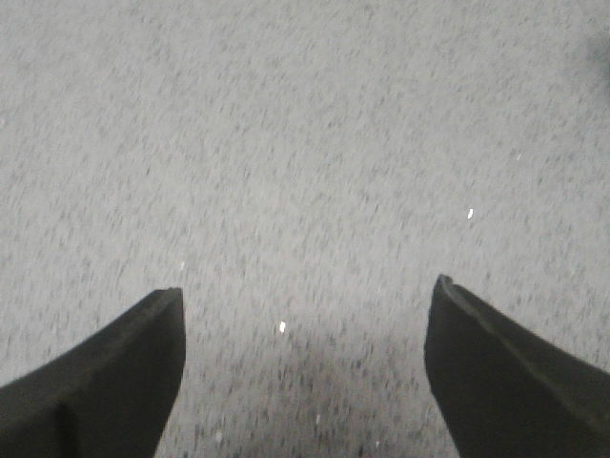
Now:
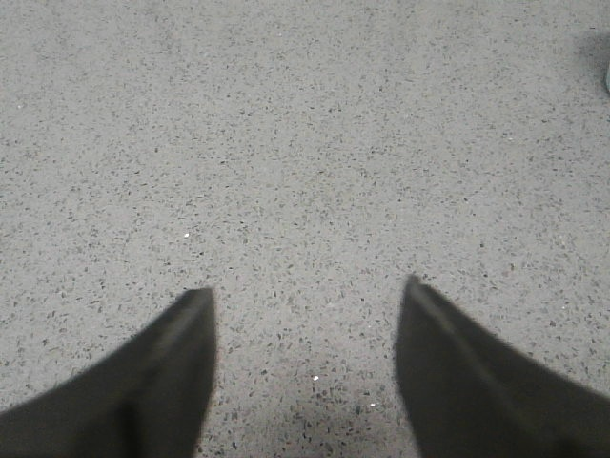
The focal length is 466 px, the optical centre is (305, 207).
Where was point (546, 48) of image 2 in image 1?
[558, 51]
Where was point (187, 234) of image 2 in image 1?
[183, 267]
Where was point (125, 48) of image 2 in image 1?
[113, 55]
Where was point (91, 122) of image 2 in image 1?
[80, 141]
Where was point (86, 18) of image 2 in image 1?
[71, 20]
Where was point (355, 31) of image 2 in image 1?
[357, 34]
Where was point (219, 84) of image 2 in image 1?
[213, 96]
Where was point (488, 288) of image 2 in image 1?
hidden
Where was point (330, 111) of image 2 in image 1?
[330, 126]
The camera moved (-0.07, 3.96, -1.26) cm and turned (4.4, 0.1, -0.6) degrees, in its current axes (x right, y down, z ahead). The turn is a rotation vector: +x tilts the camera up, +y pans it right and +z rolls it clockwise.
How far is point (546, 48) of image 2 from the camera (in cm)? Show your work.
Same point in image 1: (558, 51)
Lens distortion: small
Without the rotation = (558, 51) rotated by (-4.4, -0.1, 0.6) degrees = (553, 93)
Parallax in y = 93 - 48 = 45 px
Pixels from centre = 93 - 207 = -114 px
Depth = (focal length × move down - pixels from centre × move ahead) / parallax = (466 × 3.96 - (-114) × (-1.26)) / 45 = (1845.36 - 143.64) / 45 = 1701.72 / 45 = 37.8 cm
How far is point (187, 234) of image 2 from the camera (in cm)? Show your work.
Same point in image 1: (183, 267)
Lens distortion: small
Without the rotation = (183, 267) rotated by (-4.4, -0.1, 0.6) degrees = (180, 303)
Parallax in y = 303 - 234 = 69 px
Pixels from centre = 303 - 207 = 96 px
Depth = (focal length × move down - pixels from centre × move ahead) / parallax = (466 × 3.96 - 96 × (-1.26)) / 69 = (1845.36 - (-120.96)) / 69 = 1966.32 / 69 = 28.5 cm
